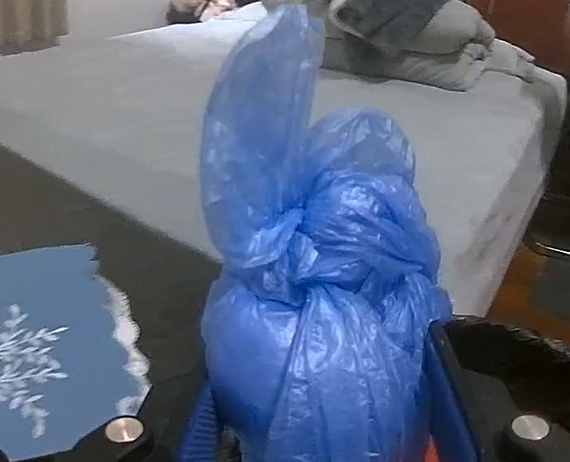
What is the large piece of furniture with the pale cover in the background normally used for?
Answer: It is a bed, normally used for sleeping or resting.
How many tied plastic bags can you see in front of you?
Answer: Just one.
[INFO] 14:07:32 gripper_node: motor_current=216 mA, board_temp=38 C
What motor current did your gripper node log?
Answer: The logged motor current was 216 mA.
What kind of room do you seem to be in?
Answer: A bedroom.
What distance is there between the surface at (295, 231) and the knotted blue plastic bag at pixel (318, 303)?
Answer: 0.017 meters
